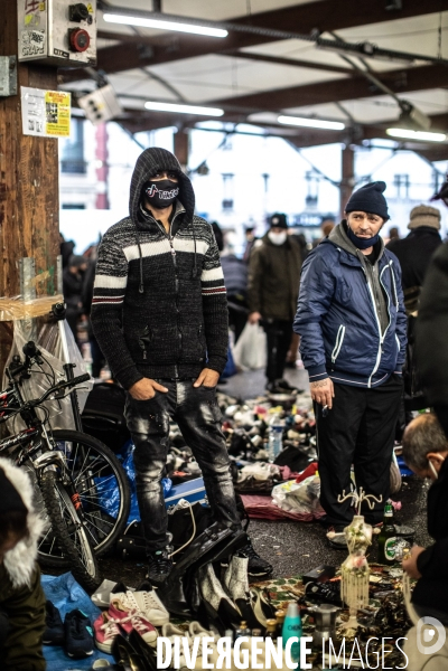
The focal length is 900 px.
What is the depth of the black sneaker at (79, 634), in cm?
395.3
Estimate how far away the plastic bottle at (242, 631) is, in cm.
357.2
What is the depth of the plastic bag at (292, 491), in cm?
608.2
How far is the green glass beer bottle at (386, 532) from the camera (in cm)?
500.8
